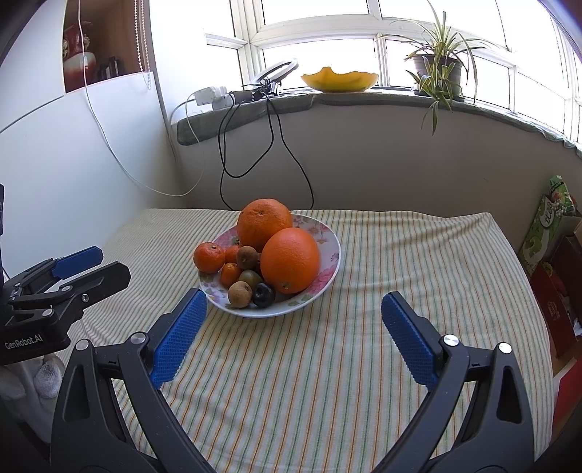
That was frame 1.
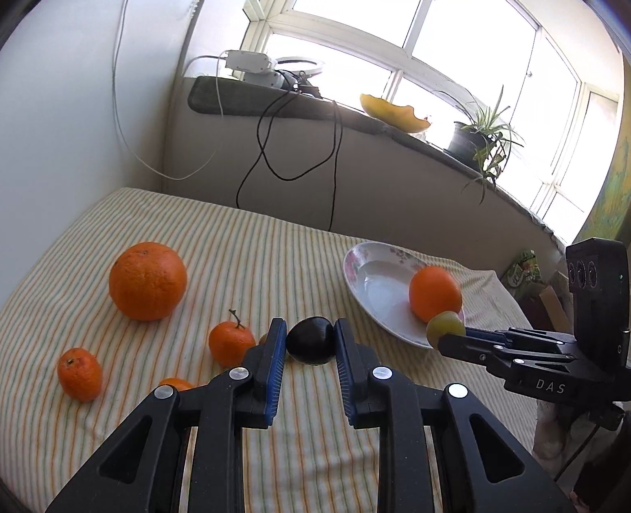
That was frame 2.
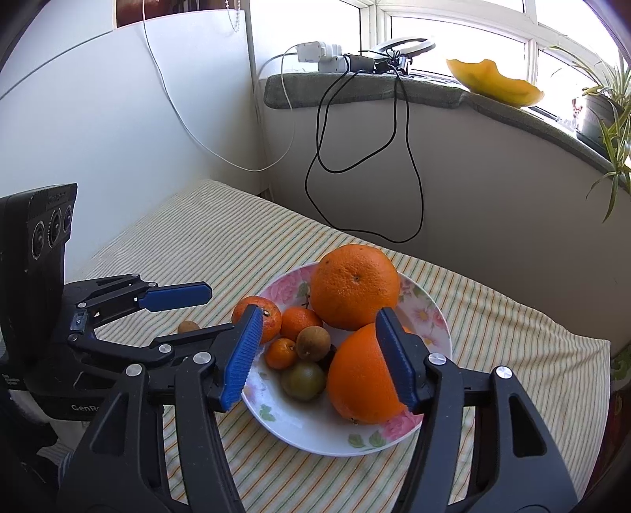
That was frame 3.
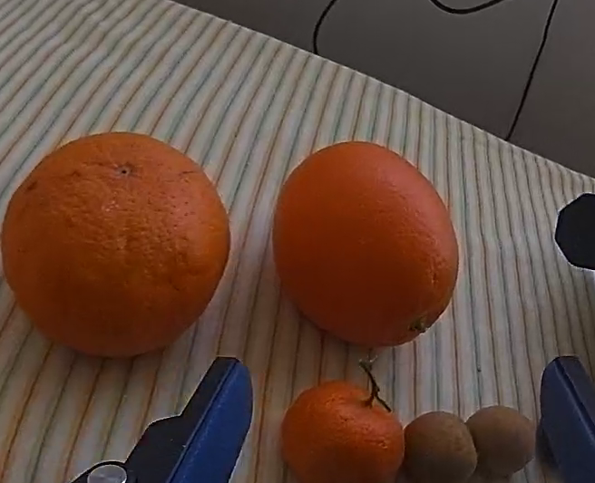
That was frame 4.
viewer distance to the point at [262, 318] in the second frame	22.5 cm
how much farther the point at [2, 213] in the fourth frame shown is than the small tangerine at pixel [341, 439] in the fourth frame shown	4.3 cm
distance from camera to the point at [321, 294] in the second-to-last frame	18.2 cm
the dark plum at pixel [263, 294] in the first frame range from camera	21.0 cm
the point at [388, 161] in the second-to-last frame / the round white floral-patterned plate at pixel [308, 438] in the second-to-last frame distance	42.6 cm
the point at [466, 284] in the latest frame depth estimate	24.2 cm
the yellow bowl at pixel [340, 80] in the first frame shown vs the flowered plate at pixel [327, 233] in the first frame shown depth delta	11.2 cm
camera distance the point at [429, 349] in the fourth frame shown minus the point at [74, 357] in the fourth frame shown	4.6 cm
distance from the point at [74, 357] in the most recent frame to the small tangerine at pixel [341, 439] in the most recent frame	8.8 cm
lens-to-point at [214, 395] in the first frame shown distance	15.5 cm
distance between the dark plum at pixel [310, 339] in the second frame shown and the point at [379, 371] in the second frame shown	4.0 cm
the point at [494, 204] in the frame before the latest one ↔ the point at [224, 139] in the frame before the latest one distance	56.6 cm
